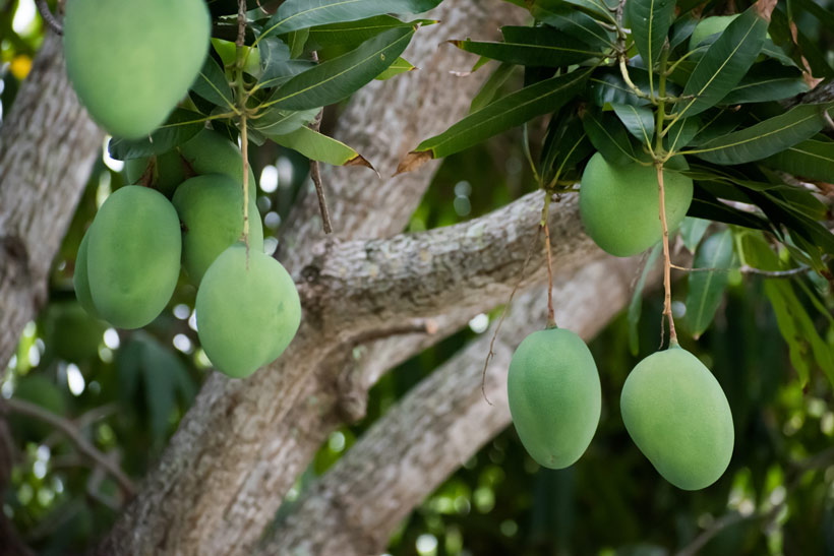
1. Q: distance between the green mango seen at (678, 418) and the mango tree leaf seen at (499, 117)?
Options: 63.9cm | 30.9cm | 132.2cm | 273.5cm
30.9cm
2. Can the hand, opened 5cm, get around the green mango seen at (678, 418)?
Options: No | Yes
No
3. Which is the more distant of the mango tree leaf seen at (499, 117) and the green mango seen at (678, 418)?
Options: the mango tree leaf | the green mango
the mango tree leaf
